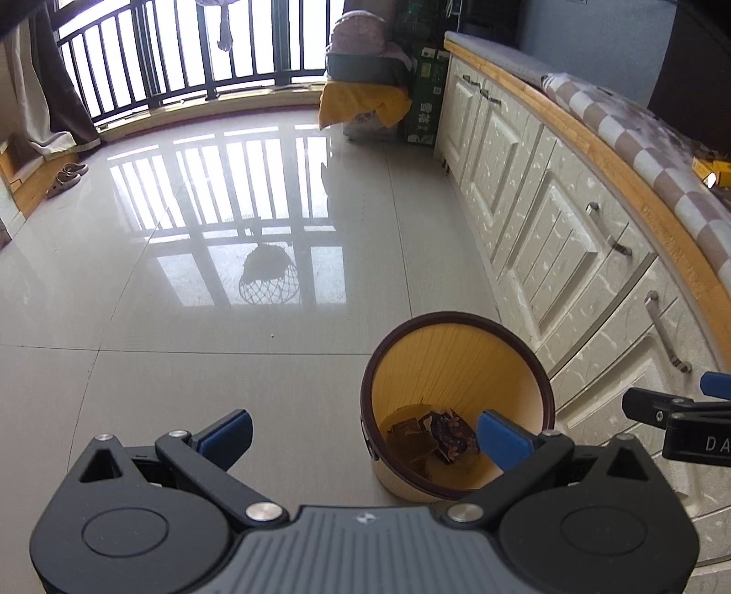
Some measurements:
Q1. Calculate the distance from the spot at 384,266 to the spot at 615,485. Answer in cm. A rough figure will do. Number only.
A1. 84

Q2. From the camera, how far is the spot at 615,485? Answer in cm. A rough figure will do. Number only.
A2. 6

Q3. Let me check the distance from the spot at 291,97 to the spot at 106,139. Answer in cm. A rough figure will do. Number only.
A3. 128

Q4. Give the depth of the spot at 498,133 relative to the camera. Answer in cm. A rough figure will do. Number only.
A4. 67

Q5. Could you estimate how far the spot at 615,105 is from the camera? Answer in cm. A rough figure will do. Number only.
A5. 32

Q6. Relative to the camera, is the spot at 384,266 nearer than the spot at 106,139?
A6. yes

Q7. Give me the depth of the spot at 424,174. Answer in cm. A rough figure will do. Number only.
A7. 116

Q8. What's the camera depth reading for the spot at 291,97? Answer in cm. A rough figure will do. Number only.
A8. 152

